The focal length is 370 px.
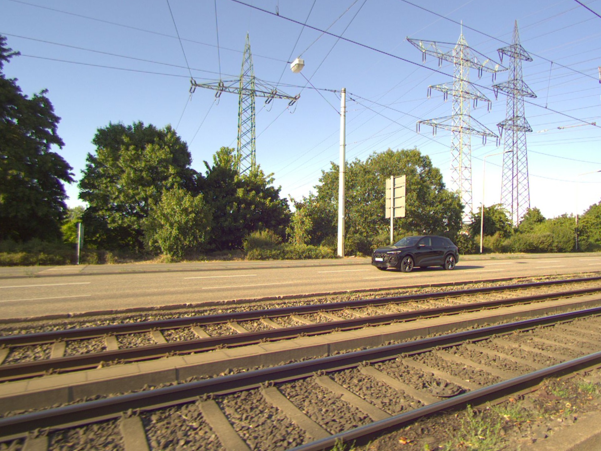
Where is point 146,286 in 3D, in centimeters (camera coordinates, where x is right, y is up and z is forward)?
(-454, -173, 1108)

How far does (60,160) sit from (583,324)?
81.3 ft

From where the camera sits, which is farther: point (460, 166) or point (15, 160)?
point (460, 166)

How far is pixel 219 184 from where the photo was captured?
28.0 metres

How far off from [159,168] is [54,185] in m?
6.76

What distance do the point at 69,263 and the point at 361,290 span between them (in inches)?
573

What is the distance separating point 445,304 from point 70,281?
1135 centimetres

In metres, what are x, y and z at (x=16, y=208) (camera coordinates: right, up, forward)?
(-14.97, 0.84, 19.99)

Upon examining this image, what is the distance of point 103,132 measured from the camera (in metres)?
23.8

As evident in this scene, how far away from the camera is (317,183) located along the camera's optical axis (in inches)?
1479

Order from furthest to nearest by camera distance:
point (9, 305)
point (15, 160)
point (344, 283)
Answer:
point (15, 160), point (344, 283), point (9, 305)

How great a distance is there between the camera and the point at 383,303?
877 centimetres

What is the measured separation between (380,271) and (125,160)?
1648 cm

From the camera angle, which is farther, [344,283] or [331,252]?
[331,252]

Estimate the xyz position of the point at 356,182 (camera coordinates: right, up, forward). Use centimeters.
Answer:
(526, 382, 3477)

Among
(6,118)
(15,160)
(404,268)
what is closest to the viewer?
(404,268)

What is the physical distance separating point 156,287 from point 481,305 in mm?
8465

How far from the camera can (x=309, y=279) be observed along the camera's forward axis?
41.3 ft

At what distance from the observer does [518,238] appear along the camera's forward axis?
3634cm

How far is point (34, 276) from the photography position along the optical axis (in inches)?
550

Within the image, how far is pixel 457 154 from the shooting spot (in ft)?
191

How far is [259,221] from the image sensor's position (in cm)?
2633

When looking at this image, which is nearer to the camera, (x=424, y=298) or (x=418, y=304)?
(x=418, y=304)
